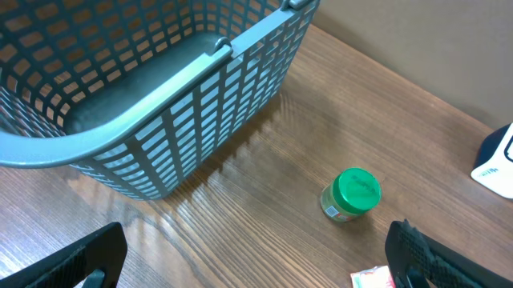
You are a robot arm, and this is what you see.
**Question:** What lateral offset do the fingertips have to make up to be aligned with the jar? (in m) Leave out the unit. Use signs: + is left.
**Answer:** -0.136

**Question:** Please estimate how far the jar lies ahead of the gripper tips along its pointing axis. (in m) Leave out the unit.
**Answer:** 0.233

